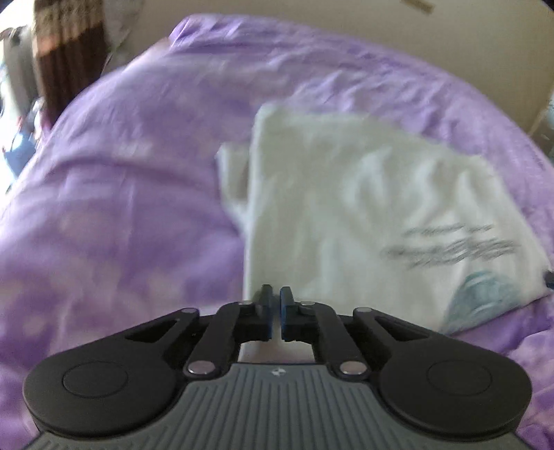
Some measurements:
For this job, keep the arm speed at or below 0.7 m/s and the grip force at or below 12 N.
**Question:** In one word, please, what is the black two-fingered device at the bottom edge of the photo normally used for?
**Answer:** Gripping

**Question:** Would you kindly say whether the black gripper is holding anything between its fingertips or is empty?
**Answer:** The gripper appears to be empty, with its fingertips apart.

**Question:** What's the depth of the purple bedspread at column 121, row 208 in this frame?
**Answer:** 7.2 in

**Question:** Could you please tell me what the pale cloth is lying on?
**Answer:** On the purple patterned fabric

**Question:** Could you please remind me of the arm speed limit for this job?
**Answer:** 0.7 m/s

